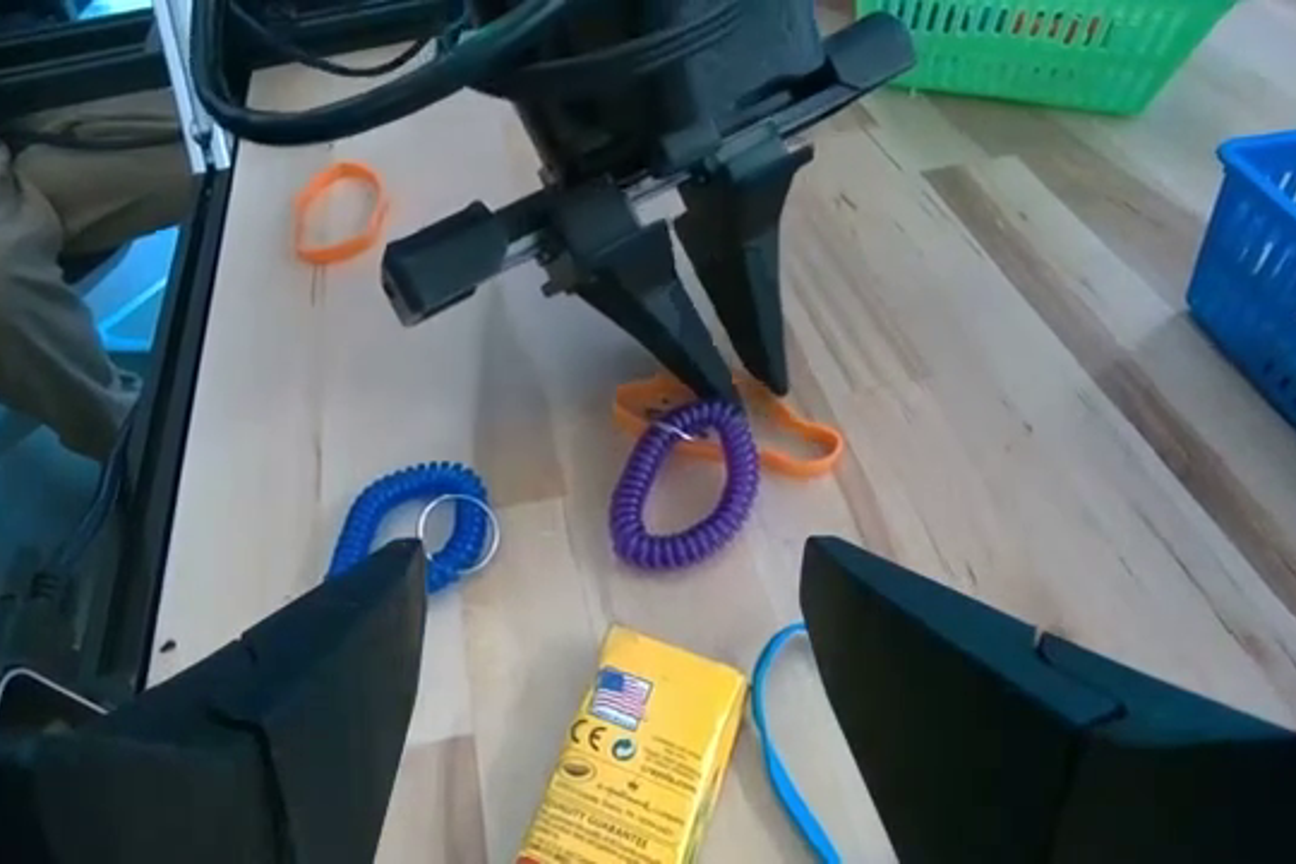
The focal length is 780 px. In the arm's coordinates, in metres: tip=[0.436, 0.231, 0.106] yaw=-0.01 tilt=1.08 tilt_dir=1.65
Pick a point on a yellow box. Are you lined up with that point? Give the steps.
Yellow box: at (632, 788)
Spot straight below the gripper: (673, 778)
Gap right in the picture ≈ -0.010 m
Gap up in the picture ≈ -0.002 m
Picture right, in the arm's axes = (cos(yaw), sin(yaw)) = (cos(-0.01), sin(-0.01)) = (1.000, -0.010)
Picture up, in the arm's axes = (-sin(yaw), cos(yaw)) = (0.010, 1.000)
Move = gap right × picture right + gap up × picture up = -0.010 × (1.000, -0.010) + (-0.002) × (0.010, 1.000) = (-0.010, -0.002) m
Goal = tip + move = (0.436, 0.231) + (-0.010, -0.002) = (0.426, 0.229) m
Distance to move = √((-0.010)² + (-0.002)²) = 0.010 m
Lined up (within 0.02 m)? 0.010 < 0.02, so yes
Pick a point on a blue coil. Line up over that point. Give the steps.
Blue coil: at (440, 478)
Spot straight below the gripper: (673, 778)
Gap right in the picture ≈ -0.066 m
Gap up in the picture ≈ 0.096 m
Picture right, in the arm's axes = (cos(yaw), sin(yaw)) = (cos(-0.01), sin(-0.01)) = (1.000, -0.010)
Picture up, in the arm's axes = (-sin(yaw), cos(yaw)) = (0.010, 1.000)
Move = gap right × picture right + gap up × picture up = -0.066 × (1.000, -0.010) + 0.096 × (0.010, 1.000) = (-0.065, 0.097) m
Goal = tip + move = (0.436, 0.231) + (-0.065, 0.097) = (0.371, 0.328) m
Distance to move = √((-0.065)² + 0.097²) = 0.117 m
Lined up before the move (within 0.02 m)? 0.117 ≥ 0.02, so no
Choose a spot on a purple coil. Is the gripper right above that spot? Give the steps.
Purple coil: at (649, 550)
Spot straight below the gripper: (673, 778)
Gap right in the picture ≈ -0.002 m
Gap up in the picture ≈ 0.066 m
Picture right, in the arm's axes = (cos(yaw), sin(yaw)) = (cos(-0.01), sin(-0.01)) = (1.000, -0.010)
Picture up, in the arm's axes = (-sin(yaw), cos(yaw)) = (0.010, 1.000)
Move = gap right × picture right + gap up × picture up = -0.002 × (1.000, -0.010) + 0.066 × (0.010, 1.000) = (-0.001, 0.066) m
Goal = tip + move = (0.436, 0.231) + (-0.001, 0.066) = (0.435, 0.297) m
Distance to move = √((-0.001)² + 0.066²) = 0.066 m
Lined up (within 0.02 m)? 0.066 ≥ 0.02, so no
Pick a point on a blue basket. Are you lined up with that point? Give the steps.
Blue basket: at (1246, 296)
Spot straight below the gripper: (673, 778)
Gap right in the picture ≈ 0.194 m
Gap up in the picture ≈ 0.134 m
Picture right, in the arm's axes = (cos(yaw), sin(yaw)) = (cos(-0.01), sin(-0.01)) = (1.000, -0.010)
Picture up, in the arm's axes = (-sin(yaw), cos(yaw)) = (0.010, 1.000)
Move = gap right × picture right + gap up × picture up = 0.194 × (1.000, -0.010) + 0.134 × (0.010, 1.000) = (0.195, 0.132) m
Goal = tip + move = (0.436, 0.231) + (0.195, 0.132) = (0.631, 0.363) m
Distance to move = √(0.195² + 0.132²) = 0.235 m
Lined up (within 0.02 m)? 0.235 ≥ 0.02, so no
